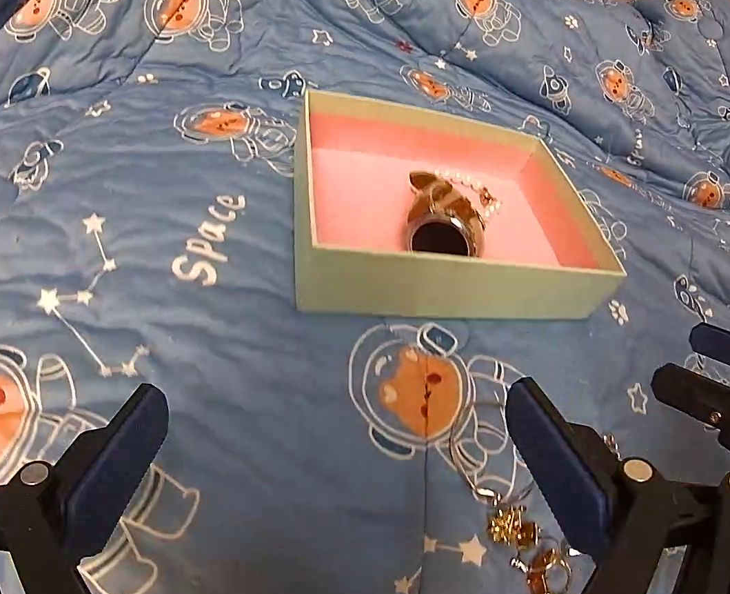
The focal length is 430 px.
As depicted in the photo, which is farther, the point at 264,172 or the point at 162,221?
the point at 264,172

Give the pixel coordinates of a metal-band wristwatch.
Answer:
[443,230]

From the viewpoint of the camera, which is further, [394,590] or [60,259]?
[60,259]

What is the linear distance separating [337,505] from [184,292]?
0.396 ft

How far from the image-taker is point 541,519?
165mm

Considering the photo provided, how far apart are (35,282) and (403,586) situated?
8.51 inches

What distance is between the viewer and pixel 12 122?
232 millimetres

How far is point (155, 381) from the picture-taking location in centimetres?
15.9

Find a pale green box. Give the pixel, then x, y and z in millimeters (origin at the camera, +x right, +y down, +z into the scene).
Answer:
[443, 292], at (40, -2, 214)

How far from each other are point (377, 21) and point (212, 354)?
43.7 cm

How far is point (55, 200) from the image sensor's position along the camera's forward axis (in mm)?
200

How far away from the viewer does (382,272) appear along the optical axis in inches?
7.70

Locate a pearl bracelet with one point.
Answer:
(481, 192)

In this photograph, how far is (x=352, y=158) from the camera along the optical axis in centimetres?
30.6

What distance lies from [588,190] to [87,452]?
0.42m

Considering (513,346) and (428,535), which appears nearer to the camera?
(428,535)

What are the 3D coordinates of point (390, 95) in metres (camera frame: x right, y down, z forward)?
(0.029, -0.212, 0.412)

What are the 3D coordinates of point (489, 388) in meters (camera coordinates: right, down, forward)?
(0.064, 0.048, 0.210)

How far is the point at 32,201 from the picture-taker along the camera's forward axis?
194 millimetres

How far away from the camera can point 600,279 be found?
0.23 metres
